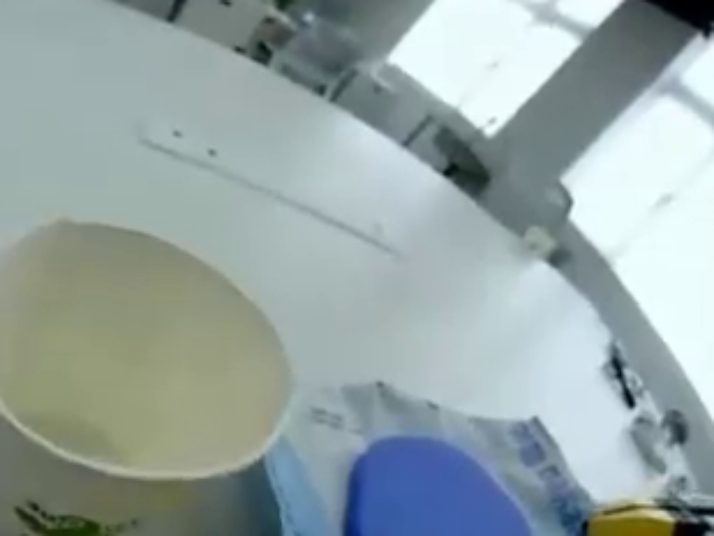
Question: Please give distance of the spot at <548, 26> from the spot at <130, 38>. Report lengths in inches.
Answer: Estimated: 130.8 in.

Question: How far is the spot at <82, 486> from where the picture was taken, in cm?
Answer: The spot at <82, 486> sits about 6.3 cm away.

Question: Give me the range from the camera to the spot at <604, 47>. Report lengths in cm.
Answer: Looks like 265.6 cm.

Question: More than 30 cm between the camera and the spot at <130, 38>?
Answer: Yep

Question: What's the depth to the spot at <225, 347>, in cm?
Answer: Somewhere near 11.4 cm.

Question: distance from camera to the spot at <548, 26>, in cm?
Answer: Maybe 302.7 cm.

